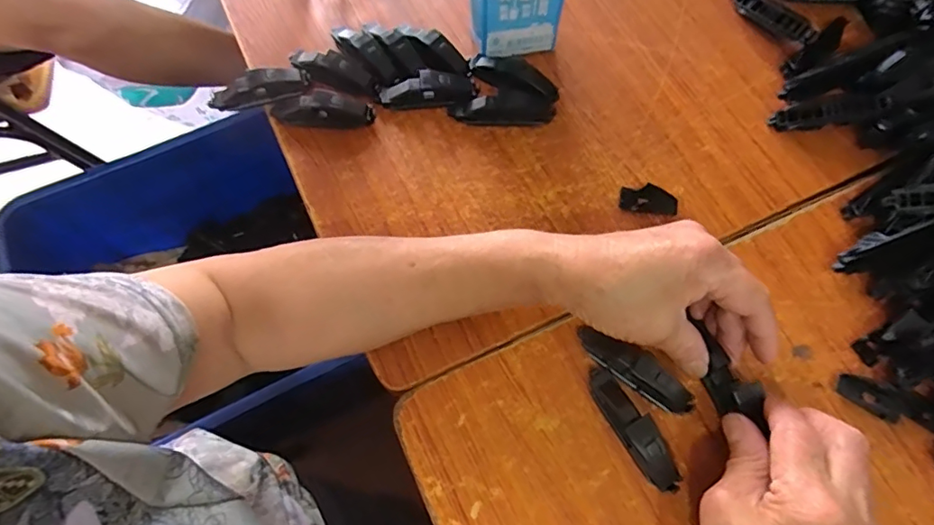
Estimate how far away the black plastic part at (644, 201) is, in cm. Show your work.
Endpoints: (619, 195), (678, 201)
True size ≈ 4.3 cm
Size in the image = √((678 - 619)² + (201 - 195)²) = 59 px
Focal length ≈ 540 px
Depth = focal length · true size / size in the image = 540 · 4.3 / 59 = 39.4 cm
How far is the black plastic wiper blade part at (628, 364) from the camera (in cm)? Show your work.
Endpoints: (580, 326), (693, 408)
True size ≈ 8.8 cm
Size in the image = √((693 - 580)² + (408 - 326)²) = 140 px
Depth = focal length · true size / size in the image = 540 · 8.8 / 140 = 33.9 cm
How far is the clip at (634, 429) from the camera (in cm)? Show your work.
Endpoints: (593, 366), (677, 490)
True size ≈ 9.2 cm
Size in the image = √((677 - 593)² + (490 - 366)²) = 150 px
Depth = focal length · true size / size in the image = 540 · 9.2 / 150 = 33.1 cm
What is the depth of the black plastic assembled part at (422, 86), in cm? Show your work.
Endpoints: (379, 94), (475, 86)
True size ≈ 7.6 cm
Size in the image = √((475 - 379)² + (94 - 86)²) = 96 px
Depth = focal length · true size / size in the image = 540 · 7.6 / 96 = 42.8 cm
